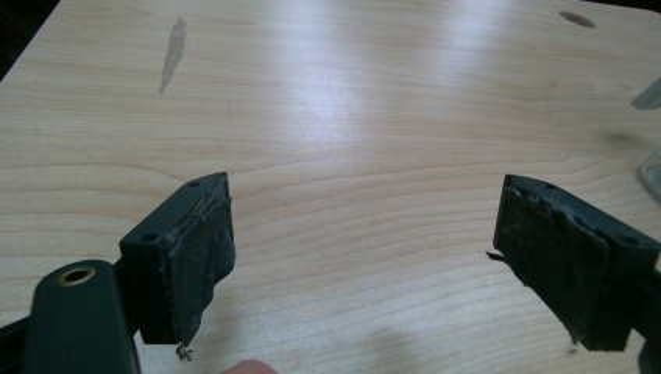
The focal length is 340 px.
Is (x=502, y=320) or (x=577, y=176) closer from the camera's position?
(x=502, y=320)

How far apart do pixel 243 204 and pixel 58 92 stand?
0.374 feet

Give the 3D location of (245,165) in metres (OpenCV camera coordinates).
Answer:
(-0.040, -0.010, 0.158)

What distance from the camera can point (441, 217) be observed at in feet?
0.525

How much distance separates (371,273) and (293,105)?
10.9 cm

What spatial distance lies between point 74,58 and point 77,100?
3.9 cm

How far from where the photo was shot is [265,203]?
14.6cm

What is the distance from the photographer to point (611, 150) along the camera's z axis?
23.2cm

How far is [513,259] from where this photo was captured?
0.093m

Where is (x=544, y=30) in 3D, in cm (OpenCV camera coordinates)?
(24.4, -17.9, 38.3)

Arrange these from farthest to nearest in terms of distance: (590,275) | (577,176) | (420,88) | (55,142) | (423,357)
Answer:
1. (420,88)
2. (577,176)
3. (55,142)
4. (423,357)
5. (590,275)

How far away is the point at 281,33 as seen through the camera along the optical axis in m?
0.252

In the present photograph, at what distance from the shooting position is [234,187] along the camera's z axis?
148 millimetres

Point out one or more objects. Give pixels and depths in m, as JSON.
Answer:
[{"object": "grey stain", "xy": [173, 53], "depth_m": 0.207}]

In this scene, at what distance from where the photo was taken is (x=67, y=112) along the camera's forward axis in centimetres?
15.8

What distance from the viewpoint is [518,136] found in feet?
0.726

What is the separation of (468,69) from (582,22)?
29.5 centimetres

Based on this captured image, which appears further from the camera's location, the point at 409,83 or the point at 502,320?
the point at 409,83
